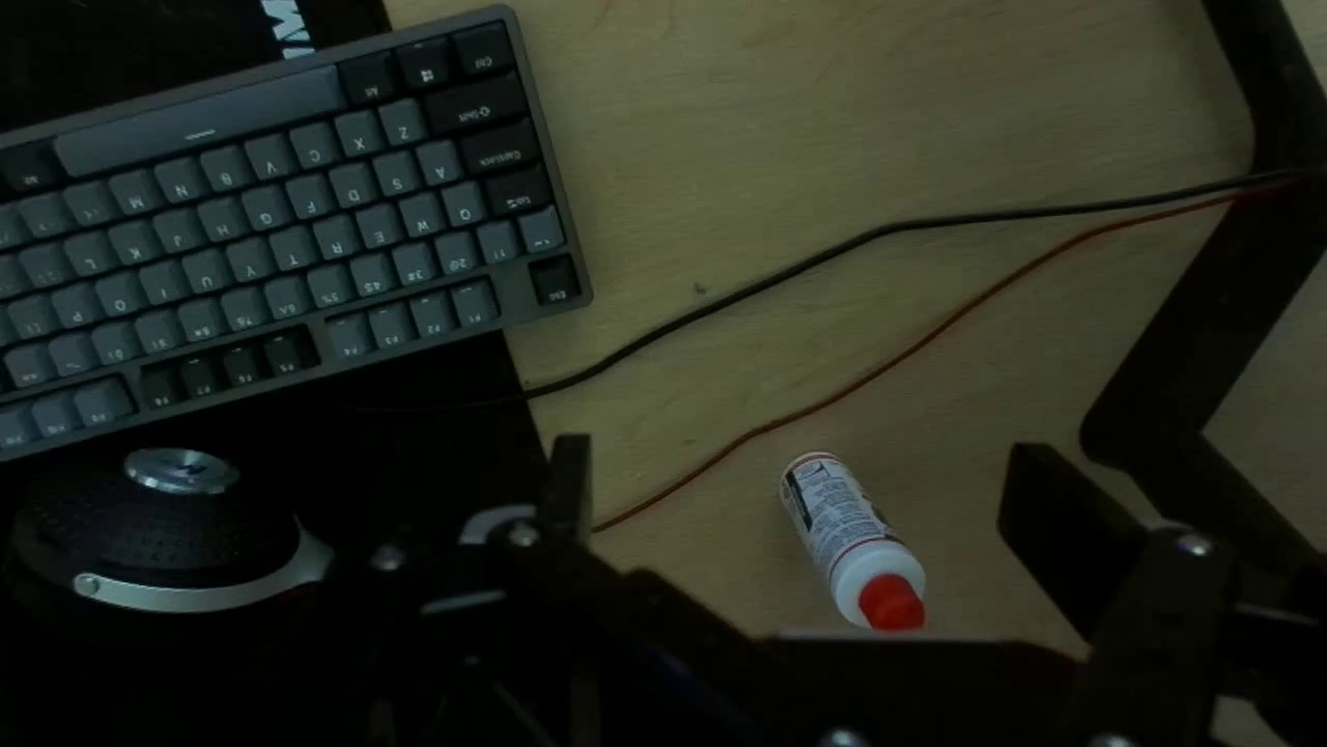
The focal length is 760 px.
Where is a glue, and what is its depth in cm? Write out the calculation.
Location: (835, 519)
Endpoints: (815, 565), (890, 527)
Size in pixels = sqrt((890 - 815)^2 + (565 - 527)^2) = 84 px
Real size ≈ 3.9 cm
Distance from the camera = focal length * real size / size in pixels = 760 * 3.9 / 84 = 35.3 cm
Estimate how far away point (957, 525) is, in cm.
44.7
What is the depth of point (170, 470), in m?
0.33
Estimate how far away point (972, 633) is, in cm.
47.7
